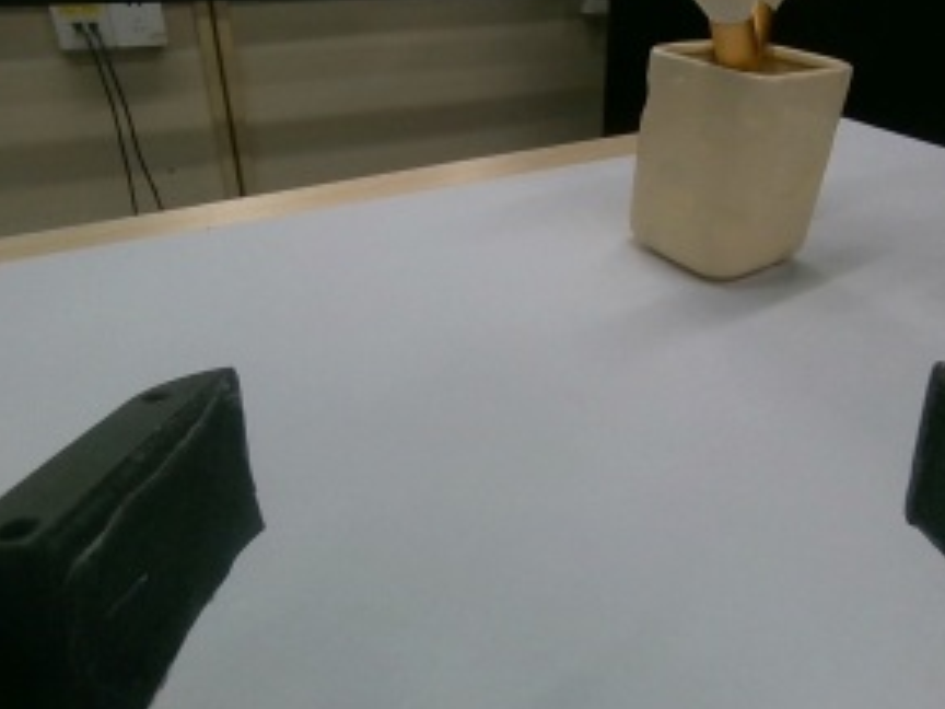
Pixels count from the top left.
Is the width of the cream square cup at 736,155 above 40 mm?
yes

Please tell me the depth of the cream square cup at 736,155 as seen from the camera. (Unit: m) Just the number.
0.342

